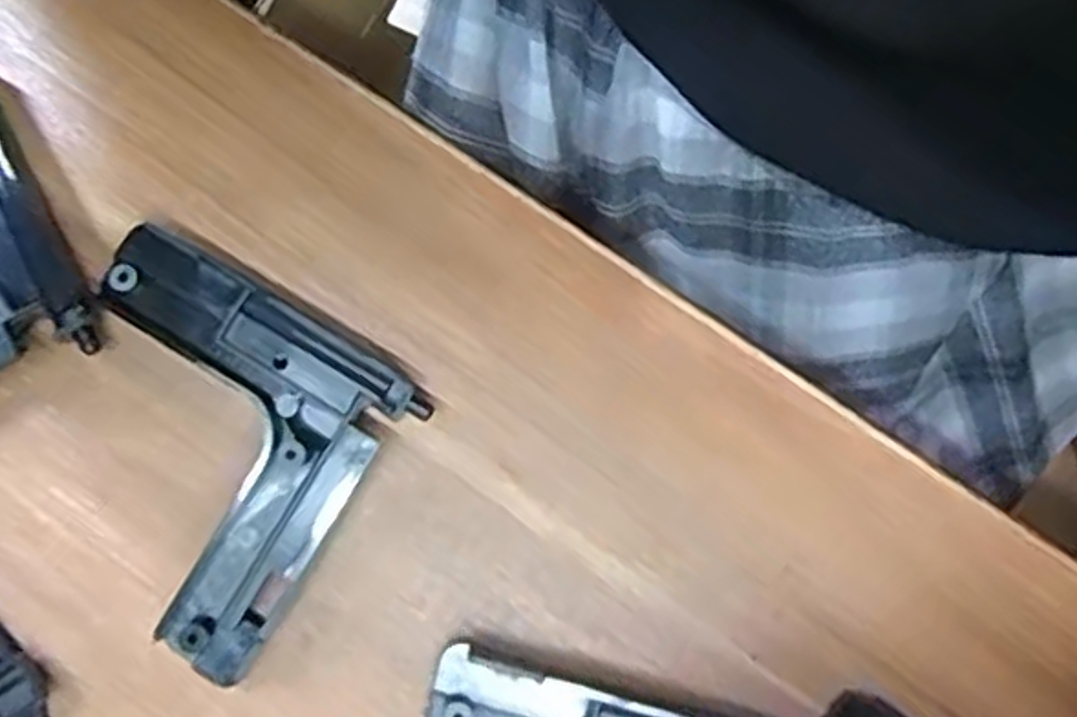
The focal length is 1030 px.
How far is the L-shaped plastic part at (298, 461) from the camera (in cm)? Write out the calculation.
Edges: (375, 343), (160, 643)
True span ≈ 8.1 cm
Apparent span = √((375 - 160)² + (643 - 343)²) = 369 px
Distance from the camera = focal length × true span / apparent span = 1030 × 8.1 / 369 = 22.6 cm
